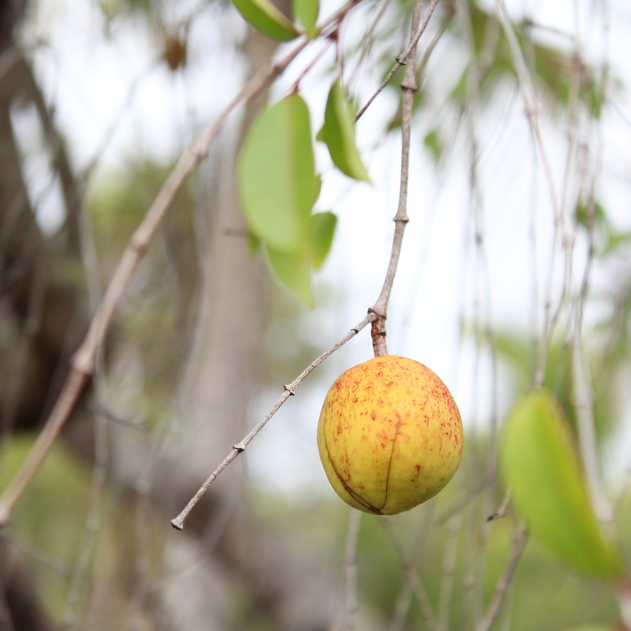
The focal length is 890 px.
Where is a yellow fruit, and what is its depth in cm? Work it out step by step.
Pixel: (389, 435)
Edge pixels: (380, 514), (397, 356)
Span in pixels = √((397 − 380)² + (514 − 356)²) = 159 px
True span ≈ 5.0 cm
Depth = focal length × true span / span in pixels = 890 × 5.0 / 159 = 28.0 cm
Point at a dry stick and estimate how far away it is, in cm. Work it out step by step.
Pixel: (267, 417)
Edge pixels: (171, 523), (369, 313)
Span in pixels = √((369 − 171)² + (523 − 313)²) = 289 px
True span ≈ 7.9 cm
Depth = focal length × true span / span in pixels = 890 × 7.9 / 289 = 24.3 cm
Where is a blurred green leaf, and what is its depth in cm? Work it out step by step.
Pixel: (552, 486)
Edge pixels: (517, 403), (593, 575)
Span in pixels = √((593 − 517)² + (575 − 403)²) = 188 px
True span ≈ 4.3 cm
Depth = focal length × true span / span in pixels = 890 × 4.3 / 188 = 20.4 cm
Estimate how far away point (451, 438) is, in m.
0.283
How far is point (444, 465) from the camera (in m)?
0.280
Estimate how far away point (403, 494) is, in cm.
28.0
